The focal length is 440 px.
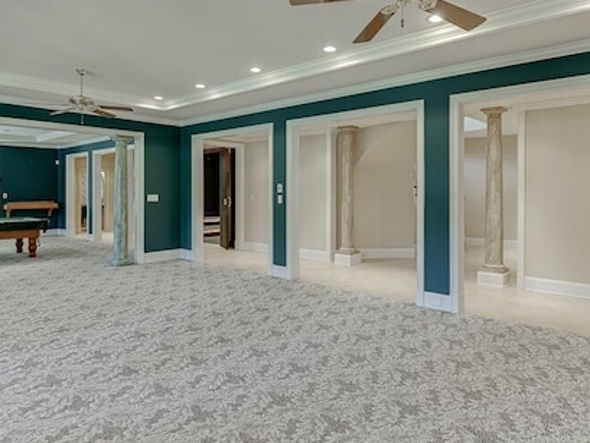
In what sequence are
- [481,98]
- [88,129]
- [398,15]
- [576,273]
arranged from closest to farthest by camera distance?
[398,15] → [481,98] → [576,273] → [88,129]

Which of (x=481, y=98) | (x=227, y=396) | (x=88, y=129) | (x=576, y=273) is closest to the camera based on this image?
(x=227, y=396)

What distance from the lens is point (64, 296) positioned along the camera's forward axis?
213 inches

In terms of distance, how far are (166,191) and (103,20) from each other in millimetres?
4728

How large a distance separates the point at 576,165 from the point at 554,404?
151 inches

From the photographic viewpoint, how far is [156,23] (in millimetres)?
3740

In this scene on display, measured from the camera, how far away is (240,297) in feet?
17.5

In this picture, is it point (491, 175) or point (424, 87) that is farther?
point (491, 175)

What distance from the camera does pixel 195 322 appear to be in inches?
171

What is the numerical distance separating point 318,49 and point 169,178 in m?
4.67

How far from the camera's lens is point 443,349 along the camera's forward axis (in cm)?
365

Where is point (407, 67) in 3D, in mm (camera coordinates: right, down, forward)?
(1195, -1650, 4646)

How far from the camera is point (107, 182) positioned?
13233 millimetres

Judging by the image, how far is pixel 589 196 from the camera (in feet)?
17.9

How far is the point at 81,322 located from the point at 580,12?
16.3 feet

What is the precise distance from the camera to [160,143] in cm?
803

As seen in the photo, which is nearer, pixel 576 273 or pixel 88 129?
pixel 576 273

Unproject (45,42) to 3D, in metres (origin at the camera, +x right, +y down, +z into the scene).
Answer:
(-2.42, -1.74, 4.20)

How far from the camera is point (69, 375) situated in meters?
3.12

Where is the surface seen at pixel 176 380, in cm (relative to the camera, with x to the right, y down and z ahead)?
(-80, 106, 306)

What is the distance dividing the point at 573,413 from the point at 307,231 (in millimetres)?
6326

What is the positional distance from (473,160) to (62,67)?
355 inches

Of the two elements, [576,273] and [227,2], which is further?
[576,273]
